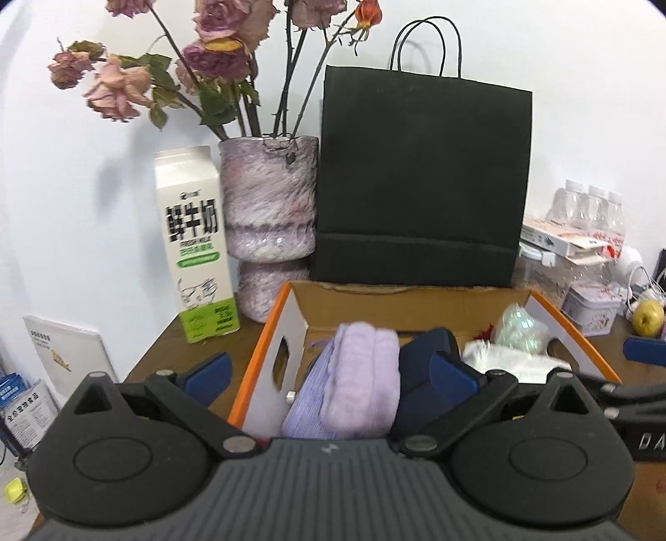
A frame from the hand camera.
3D distance between the fuzzy purple folded cloth @ (357, 379) and the orange-edged cardboard box @ (266, 337) = 3.4 inches
point-to-point distance pixel (167, 216)–pixel (285, 376) = 8.1 inches
true distance pixel (189, 426) to pixel (177, 142) = 19.2 inches
pixel (511, 137) distance from pixel (328, 248) = 10.0 inches
